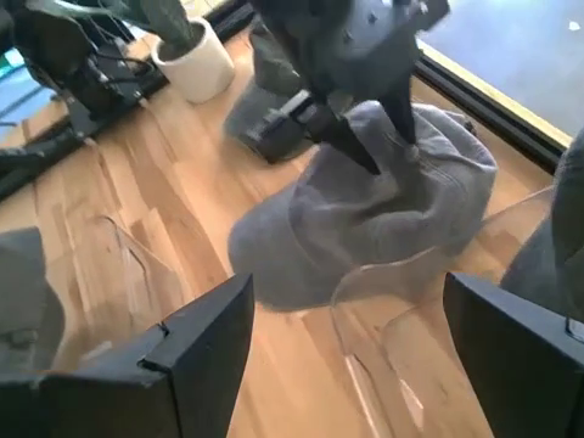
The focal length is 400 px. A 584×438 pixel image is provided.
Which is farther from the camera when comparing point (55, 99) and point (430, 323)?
point (55, 99)

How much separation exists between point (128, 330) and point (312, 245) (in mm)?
248

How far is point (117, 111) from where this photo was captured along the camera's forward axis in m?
0.66

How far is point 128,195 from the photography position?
22.58 inches

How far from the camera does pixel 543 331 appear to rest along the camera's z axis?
0.07 m

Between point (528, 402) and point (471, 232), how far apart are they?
0.29m

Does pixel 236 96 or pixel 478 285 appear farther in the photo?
pixel 236 96

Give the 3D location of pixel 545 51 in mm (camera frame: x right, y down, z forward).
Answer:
(1026, -677, 1518)

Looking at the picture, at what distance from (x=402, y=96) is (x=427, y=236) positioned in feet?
0.38

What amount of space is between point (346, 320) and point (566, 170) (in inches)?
8.81

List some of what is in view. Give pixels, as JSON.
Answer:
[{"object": "clear bin wall", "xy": [366, 286]}]

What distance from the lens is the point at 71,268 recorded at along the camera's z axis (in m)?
0.54

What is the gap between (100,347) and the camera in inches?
18.11

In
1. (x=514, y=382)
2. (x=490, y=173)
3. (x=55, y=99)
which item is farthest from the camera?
(x=55, y=99)

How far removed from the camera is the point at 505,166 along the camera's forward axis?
0.38 m

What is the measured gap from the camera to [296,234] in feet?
1.23

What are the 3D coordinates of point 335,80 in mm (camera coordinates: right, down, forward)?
(29, -93, 263)

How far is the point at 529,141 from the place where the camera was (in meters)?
0.37
